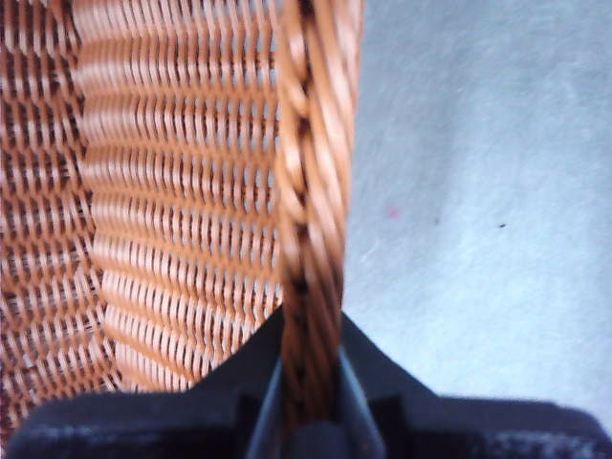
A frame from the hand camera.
nearest pick (the surface at <290, 70>, the basket at <173, 191>): The surface at <290, 70>
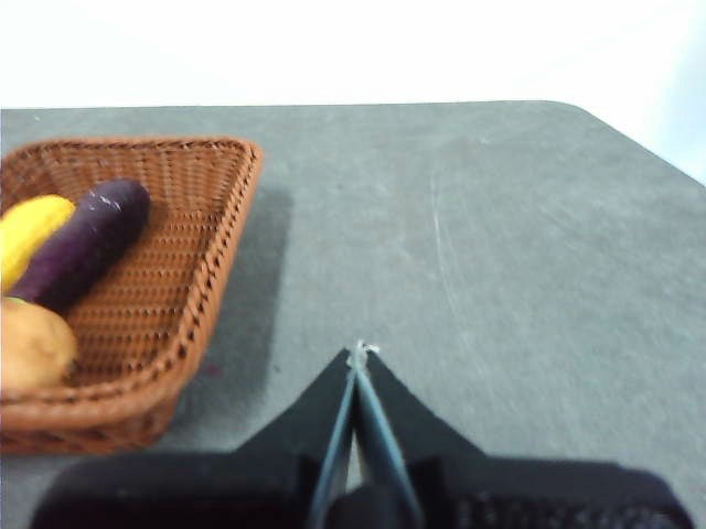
nearest pick (the surface at <502, 209>, the surface at <246, 378>): The surface at <246, 378>
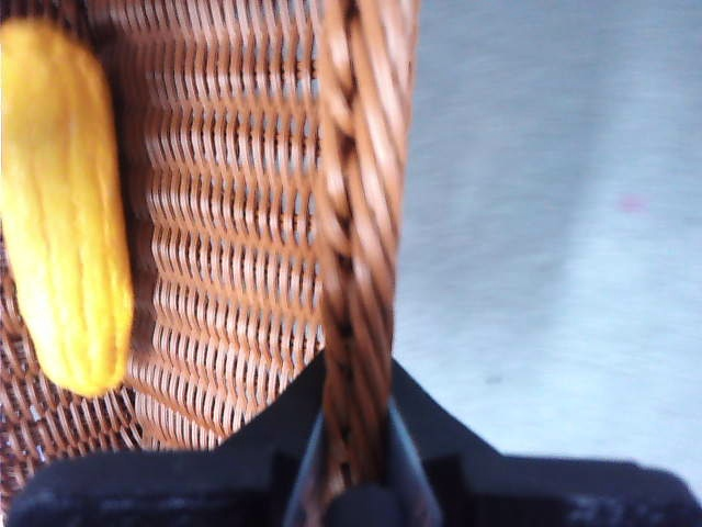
nearest pick (the surface at <504, 337>, the yellow ridged vegetable at <60, 209>): The yellow ridged vegetable at <60, 209>
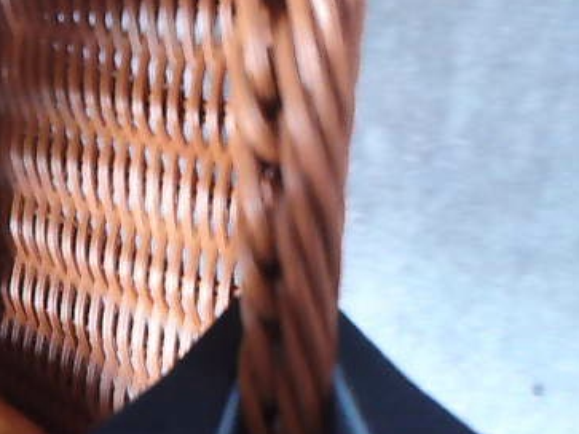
nearest pick (the surface at <134, 39>, the surface at <480, 366>): The surface at <134, 39>
